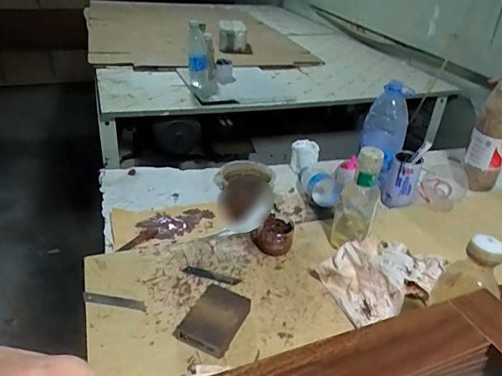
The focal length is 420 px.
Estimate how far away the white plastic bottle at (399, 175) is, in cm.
94.1
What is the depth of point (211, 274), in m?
0.709
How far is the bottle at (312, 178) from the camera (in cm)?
100.1
